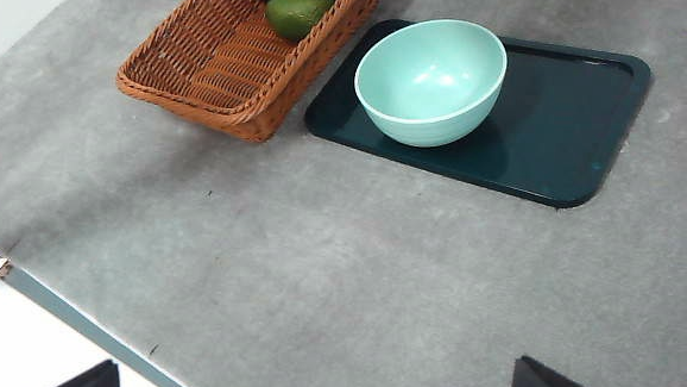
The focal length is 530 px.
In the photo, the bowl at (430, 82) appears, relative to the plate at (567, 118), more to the left.
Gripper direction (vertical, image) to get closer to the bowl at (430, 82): up.
